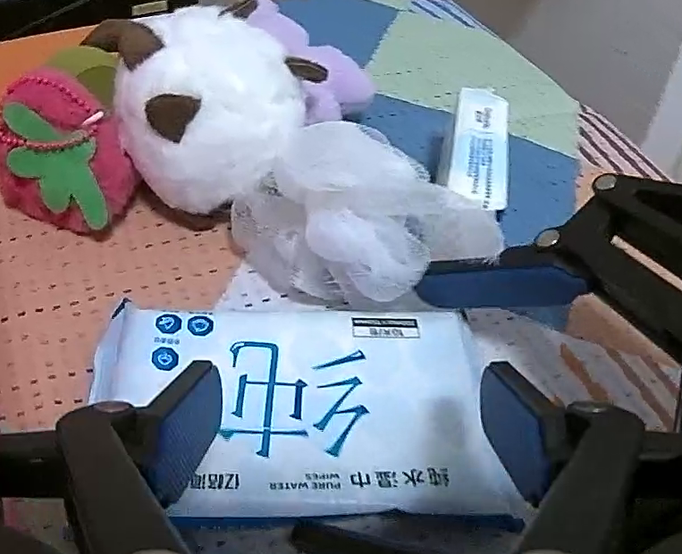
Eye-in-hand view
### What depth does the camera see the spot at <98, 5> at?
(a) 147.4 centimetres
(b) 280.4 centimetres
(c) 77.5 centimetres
(c) 77.5 centimetres

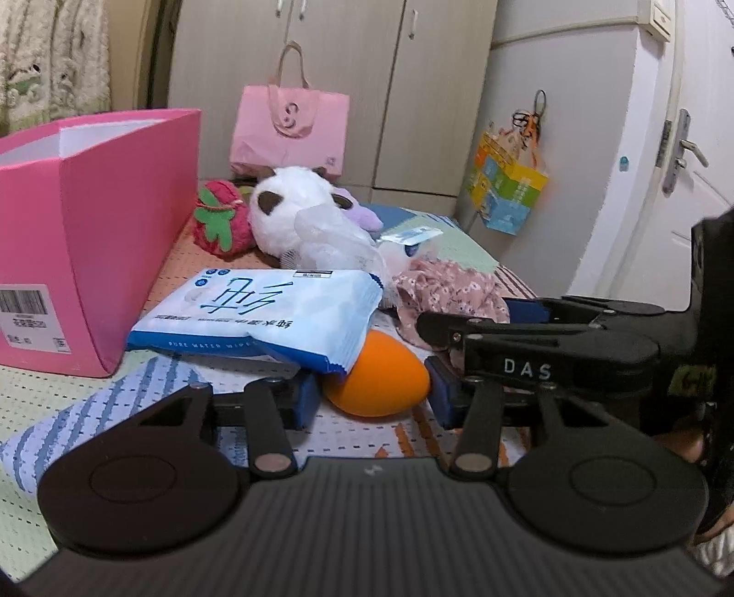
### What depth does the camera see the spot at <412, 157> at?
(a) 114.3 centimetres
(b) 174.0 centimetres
(a) 114.3 centimetres

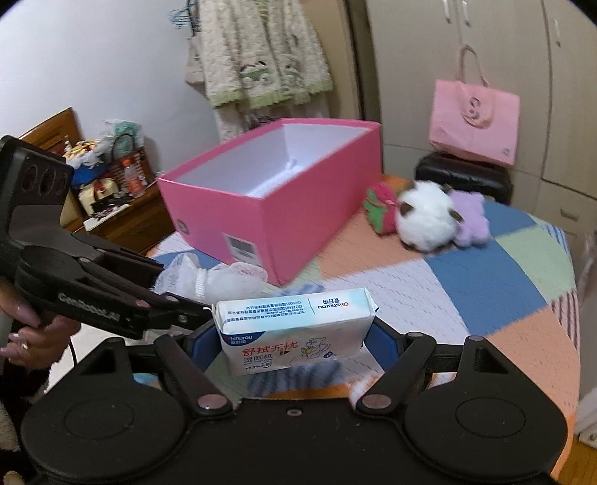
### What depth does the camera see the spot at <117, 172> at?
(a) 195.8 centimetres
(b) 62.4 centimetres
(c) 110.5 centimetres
(c) 110.5 centimetres

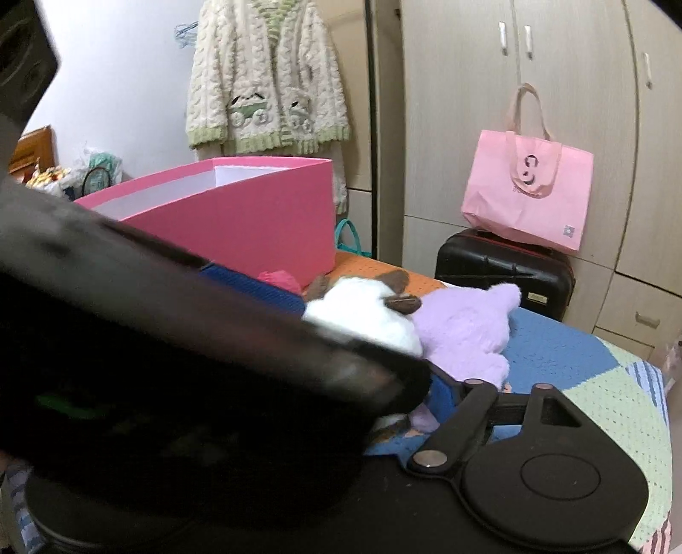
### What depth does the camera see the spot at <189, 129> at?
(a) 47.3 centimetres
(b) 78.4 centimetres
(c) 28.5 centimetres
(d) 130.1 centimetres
(b) 78.4 centimetres

